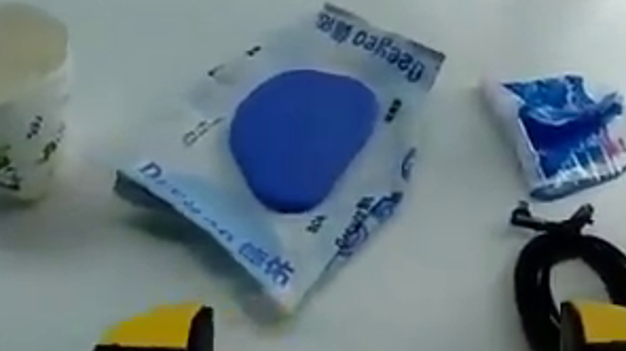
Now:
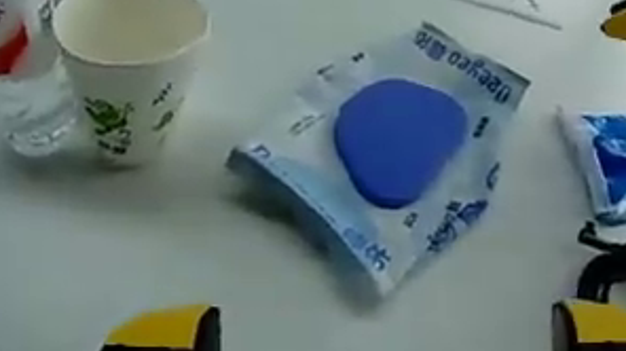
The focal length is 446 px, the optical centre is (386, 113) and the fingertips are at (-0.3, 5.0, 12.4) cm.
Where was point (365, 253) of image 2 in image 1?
[266, 268]
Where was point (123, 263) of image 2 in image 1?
[31, 301]
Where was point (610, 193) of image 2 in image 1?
[543, 166]
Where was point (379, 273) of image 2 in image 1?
[282, 288]
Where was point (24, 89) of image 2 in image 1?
out of view
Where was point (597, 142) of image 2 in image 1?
[523, 113]
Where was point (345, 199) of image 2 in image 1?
[243, 211]
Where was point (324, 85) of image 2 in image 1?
[216, 87]
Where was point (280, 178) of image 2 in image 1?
[167, 199]
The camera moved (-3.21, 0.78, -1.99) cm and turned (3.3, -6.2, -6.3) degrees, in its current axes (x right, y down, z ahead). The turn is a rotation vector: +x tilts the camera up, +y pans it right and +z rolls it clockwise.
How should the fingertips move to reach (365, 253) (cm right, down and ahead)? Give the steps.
Same point in image 1: (266, 268)
Lens distortion: too large to triangulate
Estimated depth: about 21.1 cm
Right of the camera: about -1.0 cm
Down from the camera: about 6.8 cm
From the fingertips = (right, down, depth) - fingertips = (-1.0, 6.8, 21.1) - (-0.3, 5.0, 12.4) = (-0.7, 1.8, 8.7) cm
Is that point where the fingertips would close? no
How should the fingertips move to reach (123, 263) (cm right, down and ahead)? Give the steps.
Same point in image 1: (31, 301)
Lens distortion: too large to triangulate
Estimated depth: about 17.5 cm
Right of the camera: about -12.4 cm
Down from the camera: about 7.0 cm
From the fingertips = (right, down, depth) - fingertips = (-12.4, 7.0, 17.5) - (-0.3, 5.0, 12.4) = (-12.1, 2.0, 5.1) cm
Is that point where the fingertips would close? no
